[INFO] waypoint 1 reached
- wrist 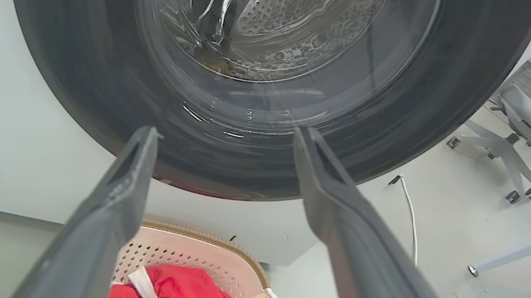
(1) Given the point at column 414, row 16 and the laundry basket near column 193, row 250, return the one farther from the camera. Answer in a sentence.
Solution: The laundry basket near column 193, row 250 lies farther out.
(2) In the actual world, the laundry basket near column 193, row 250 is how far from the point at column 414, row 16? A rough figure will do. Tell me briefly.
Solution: Straight line: 42 centimeters.
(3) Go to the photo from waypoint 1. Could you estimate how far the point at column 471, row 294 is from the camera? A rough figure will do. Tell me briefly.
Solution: Estimated at 110 centimeters.
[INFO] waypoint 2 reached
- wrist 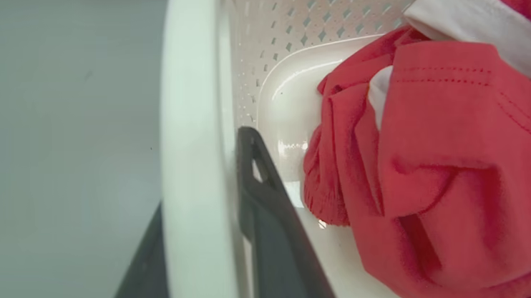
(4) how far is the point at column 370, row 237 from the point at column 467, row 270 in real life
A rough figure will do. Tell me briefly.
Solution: Best guess: 4 centimeters.
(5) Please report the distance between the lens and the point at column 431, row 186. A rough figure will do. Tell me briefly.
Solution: Close to 17 centimeters.
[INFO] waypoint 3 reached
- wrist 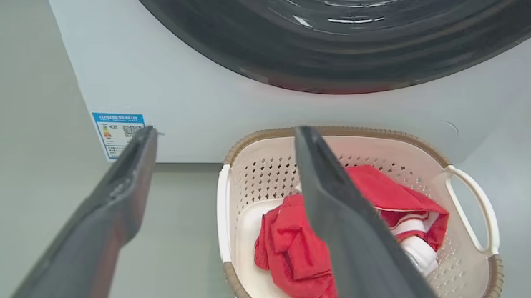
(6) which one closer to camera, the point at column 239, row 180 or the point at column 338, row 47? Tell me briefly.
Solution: the point at column 338, row 47
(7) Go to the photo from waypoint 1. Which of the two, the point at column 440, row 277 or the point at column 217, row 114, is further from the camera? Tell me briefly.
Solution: The point at column 440, row 277.
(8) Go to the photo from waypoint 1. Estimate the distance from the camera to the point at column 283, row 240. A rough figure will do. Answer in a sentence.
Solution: The camera is 64 centimeters from the point at column 283, row 240.
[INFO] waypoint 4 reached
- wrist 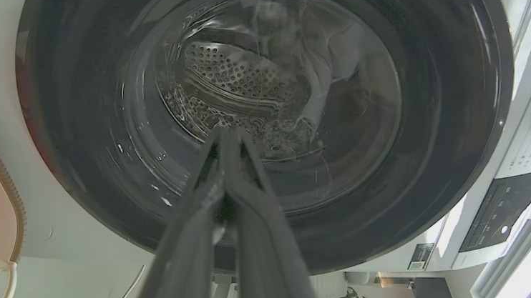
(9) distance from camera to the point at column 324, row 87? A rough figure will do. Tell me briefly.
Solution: Roughly 38 centimeters from the viewpoint.
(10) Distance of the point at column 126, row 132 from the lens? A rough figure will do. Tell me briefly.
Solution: About 39 centimeters.
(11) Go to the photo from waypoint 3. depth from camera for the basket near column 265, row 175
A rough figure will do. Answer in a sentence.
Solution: I'd say 52 centimeters.
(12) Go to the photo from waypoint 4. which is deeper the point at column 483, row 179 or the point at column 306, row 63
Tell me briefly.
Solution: The point at column 483, row 179, by depth.
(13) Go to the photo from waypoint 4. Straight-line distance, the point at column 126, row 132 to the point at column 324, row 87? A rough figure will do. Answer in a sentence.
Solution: It's about 23 centimeters.
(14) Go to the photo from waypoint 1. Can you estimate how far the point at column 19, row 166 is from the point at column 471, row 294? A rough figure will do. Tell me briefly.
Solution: ~121 centimeters
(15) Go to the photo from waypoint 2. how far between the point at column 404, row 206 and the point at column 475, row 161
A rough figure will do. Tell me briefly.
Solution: About 3 centimeters, straight-line.
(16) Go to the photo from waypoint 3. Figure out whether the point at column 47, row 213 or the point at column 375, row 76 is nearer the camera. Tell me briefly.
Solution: the point at column 375, row 76
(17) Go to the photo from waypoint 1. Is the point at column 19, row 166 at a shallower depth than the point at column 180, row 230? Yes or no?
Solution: Yes.
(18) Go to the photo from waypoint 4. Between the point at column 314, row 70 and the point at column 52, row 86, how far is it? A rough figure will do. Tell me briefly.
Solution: Estimated: 26 centimeters.
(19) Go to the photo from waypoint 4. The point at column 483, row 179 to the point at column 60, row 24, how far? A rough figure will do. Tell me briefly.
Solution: Around 51 centimeters.
